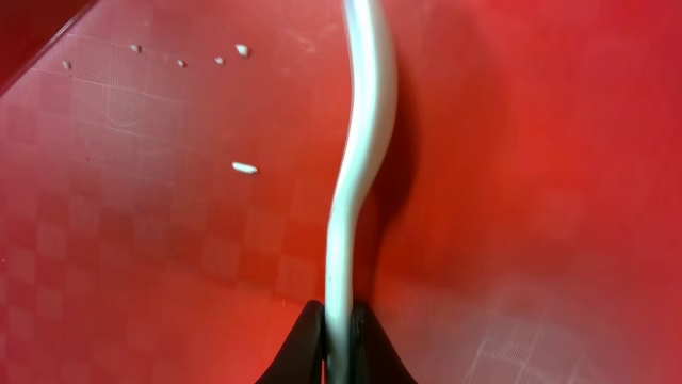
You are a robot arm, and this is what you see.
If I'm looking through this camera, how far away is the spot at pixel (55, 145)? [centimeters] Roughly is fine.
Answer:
Roughly 11 cm from the viewpoint.
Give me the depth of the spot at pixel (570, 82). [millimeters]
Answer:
Roughly 82 mm.
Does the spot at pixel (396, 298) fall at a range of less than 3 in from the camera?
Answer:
No.
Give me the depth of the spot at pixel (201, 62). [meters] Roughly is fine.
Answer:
The depth is 0.10 m.
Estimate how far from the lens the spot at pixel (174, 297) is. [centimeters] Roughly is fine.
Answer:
11 cm, roughly.
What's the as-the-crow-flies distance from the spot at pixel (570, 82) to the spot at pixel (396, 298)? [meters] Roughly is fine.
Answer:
Around 0.07 m, point to point.
